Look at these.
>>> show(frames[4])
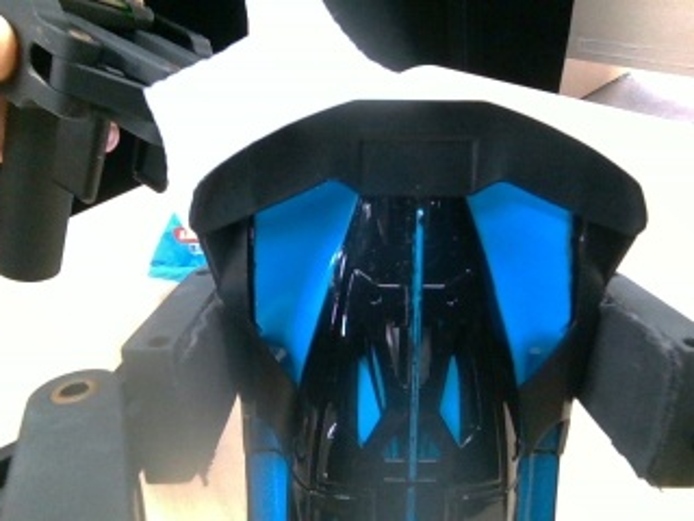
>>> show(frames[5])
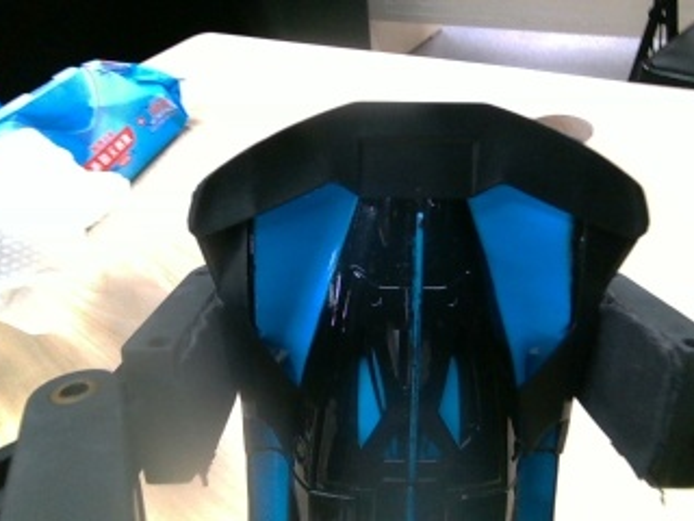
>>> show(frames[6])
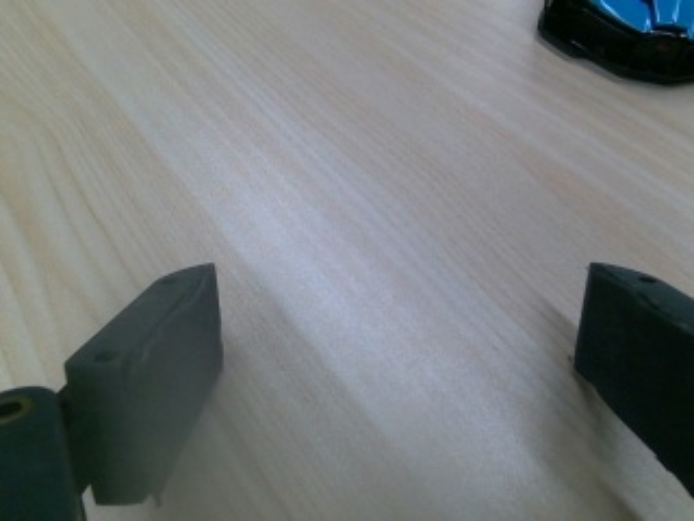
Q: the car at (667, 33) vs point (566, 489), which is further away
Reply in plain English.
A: Measured from the camera, the farther of the car at (667, 33) and point (566, 489) is the car at (667, 33).
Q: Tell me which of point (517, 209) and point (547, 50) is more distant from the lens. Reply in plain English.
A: As for point (517, 209) and point (547, 50), the farther away is point (547, 50).
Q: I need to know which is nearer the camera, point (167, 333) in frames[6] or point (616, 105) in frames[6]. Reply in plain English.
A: When point (167, 333) in frames[6] and point (616, 105) in frames[6] are compared by distance to the camera, the closer is point (167, 333) in frames[6].
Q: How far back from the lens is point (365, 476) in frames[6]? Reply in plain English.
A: Along the camera's viewing axis, point (365, 476) in frames[6] is 9.2 centimeters out.
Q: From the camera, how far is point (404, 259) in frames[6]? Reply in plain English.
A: Seen from the camera, point (404, 259) in frames[6] lies at a depth of 11.5 centimeters.
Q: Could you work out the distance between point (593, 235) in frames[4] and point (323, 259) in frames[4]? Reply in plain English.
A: distance from point (593, 235) in frames[4] to point (323, 259) in frames[4] is roughly 4.0 centimeters
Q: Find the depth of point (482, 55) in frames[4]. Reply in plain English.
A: Point (482, 55) in frames[4] lies at roughly 135.5 centimeters from the camera.
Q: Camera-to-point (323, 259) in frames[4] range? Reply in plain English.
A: The estimated depth of point (323, 259) in frames[4] from the camera is 7.1 centimeters.
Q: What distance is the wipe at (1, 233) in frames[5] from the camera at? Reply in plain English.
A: The depth of the wipe at (1, 233) in frames[5] is 20.9 centimeters.
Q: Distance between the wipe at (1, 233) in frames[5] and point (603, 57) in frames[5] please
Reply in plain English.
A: Taking depth into account, the wipe at (1, 233) in frames[5] and point (603, 57) in frames[5] are 191.6 centimeters apart.
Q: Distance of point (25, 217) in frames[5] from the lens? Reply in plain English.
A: The distance between the lens and point (25, 217) in frames[5] is 21.5 centimeters.
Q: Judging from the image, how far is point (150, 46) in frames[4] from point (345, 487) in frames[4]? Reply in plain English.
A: The estimated distance from point (345, 487) in frames[4] to point (150, 46) in frames[4] is 14.8 centimeters.
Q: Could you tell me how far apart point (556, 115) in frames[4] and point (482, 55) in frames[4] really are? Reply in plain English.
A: Measured in 3D, the distance from point (556, 115) in frames[4] to point (482, 55) in frames[4] is 103.2 centimeters.
